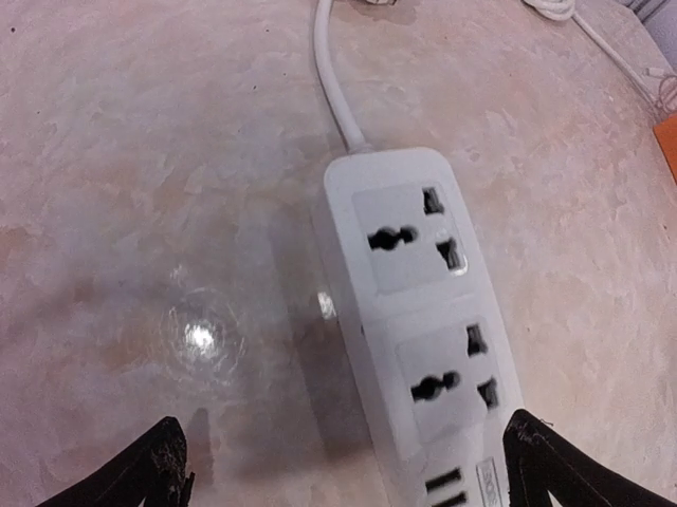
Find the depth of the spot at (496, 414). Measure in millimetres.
Somewhere near 110 millimetres.

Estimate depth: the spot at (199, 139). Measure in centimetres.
I'd say 14.6 centimetres.

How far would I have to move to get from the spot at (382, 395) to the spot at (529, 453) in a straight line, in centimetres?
Approximately 4.6 centimetres.

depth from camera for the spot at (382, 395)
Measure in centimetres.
10.5 centimetres or so.

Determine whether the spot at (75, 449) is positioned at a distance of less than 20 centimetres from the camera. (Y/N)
Y

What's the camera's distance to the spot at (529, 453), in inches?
3.1 inches or so.

